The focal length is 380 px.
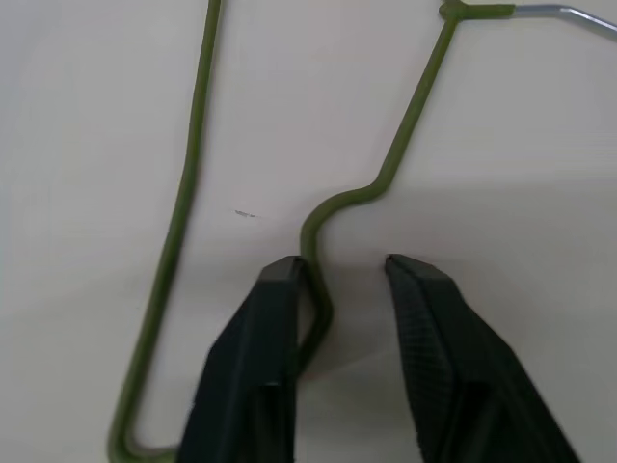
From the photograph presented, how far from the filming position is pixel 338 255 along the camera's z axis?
0.10 metres

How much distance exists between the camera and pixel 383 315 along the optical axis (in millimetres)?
97

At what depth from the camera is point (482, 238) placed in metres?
0.10

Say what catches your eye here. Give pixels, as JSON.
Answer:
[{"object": "wire hanger", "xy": [370, 188]}]

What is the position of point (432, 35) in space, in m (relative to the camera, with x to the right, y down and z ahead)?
(0.041, -0.064, 0.122)

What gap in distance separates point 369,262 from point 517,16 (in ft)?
0.33

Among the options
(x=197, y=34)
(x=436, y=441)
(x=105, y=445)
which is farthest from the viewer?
(x=197, y=34)

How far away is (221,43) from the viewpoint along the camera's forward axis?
123 mm

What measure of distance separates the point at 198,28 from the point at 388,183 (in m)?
0.08

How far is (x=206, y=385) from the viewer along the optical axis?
0.06 m

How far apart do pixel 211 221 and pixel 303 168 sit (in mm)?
30

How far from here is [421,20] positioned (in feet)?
0.41

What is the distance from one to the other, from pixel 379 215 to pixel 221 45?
0.248ft

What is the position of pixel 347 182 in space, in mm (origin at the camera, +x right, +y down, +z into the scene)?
(12, -14, 107)

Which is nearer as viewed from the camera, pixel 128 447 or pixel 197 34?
pixel 128 447

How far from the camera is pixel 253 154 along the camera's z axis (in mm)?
110

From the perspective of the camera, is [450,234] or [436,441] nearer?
[436,441]

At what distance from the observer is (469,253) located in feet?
0.33
